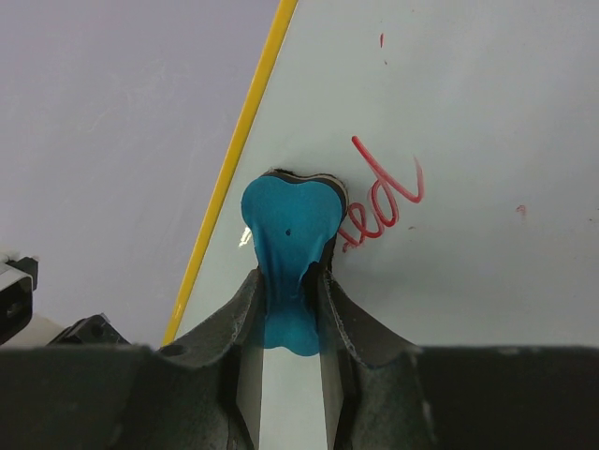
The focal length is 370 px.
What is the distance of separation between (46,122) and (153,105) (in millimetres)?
137

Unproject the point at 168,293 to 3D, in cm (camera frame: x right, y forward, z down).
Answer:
(-21.2, 59.6, 11.1)

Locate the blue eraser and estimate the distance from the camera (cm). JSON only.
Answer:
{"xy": [285, 220], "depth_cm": 13.1}

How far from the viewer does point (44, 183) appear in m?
0.500

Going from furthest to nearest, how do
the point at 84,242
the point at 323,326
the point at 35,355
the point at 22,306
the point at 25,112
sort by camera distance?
1. the point at 84,242
2. the point at 25,112
3. the point at 22,306
4. the point at 323,326
5. the point at 35,355

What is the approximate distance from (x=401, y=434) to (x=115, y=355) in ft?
0.111

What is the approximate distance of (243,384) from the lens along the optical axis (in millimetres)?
80

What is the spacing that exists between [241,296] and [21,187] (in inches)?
20.81

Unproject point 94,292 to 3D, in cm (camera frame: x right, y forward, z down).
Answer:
(-31.5, 56.4, 10.3)

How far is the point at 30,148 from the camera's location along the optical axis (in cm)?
48.2

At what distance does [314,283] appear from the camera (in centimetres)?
13.3

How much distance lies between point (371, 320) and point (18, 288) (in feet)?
0.663

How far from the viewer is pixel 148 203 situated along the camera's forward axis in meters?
0.544

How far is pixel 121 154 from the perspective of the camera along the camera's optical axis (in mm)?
513

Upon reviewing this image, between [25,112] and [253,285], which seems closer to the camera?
[253,285]

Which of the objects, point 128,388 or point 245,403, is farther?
point 245,403

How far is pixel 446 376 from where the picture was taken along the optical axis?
0.032 meters

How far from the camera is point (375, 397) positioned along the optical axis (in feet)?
0.161
